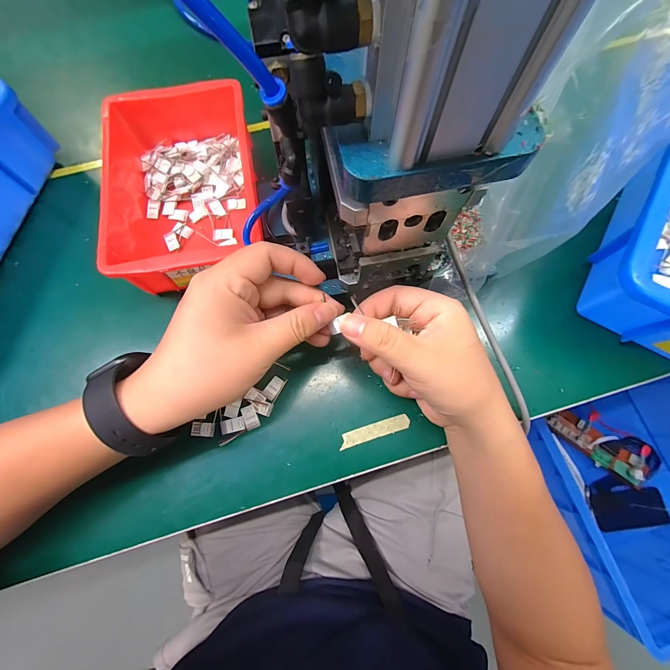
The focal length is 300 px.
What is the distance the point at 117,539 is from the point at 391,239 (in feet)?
1.033

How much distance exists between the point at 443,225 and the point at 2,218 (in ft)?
1.359

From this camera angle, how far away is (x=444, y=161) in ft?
0.434

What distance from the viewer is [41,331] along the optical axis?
0.287 meters

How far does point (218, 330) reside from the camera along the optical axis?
0.584ft

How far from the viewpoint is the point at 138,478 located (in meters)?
0.255

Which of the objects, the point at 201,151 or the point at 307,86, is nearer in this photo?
the point at 307,86

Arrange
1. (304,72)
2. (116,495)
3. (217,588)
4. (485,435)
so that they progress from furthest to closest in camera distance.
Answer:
(217,588) > (116,495) > (485,435) > (304,72)

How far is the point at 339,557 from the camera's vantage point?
401mm

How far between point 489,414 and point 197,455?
23.6 cm

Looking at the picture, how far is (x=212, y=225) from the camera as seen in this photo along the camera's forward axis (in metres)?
0.318

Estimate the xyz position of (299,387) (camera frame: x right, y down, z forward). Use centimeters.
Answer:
(-3.2, 4.7, 27.6)

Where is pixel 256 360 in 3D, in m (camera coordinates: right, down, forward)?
(-0.049, 0.016, 0.189)

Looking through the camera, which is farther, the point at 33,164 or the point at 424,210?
the point at 33,164

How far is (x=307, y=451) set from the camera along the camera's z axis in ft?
0.866

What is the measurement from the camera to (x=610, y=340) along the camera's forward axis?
283mm

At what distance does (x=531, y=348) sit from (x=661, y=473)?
80.4 cm

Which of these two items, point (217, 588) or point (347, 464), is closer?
point (347, 464)

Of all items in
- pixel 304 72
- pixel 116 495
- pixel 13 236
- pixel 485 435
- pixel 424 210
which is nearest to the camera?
pixel 304 72

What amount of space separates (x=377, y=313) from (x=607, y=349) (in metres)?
0.226

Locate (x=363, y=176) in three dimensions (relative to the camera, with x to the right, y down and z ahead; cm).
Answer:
(1.2, -6.8, 13.0)

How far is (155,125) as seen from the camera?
0.326m

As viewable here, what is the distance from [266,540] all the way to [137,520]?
22.9cm
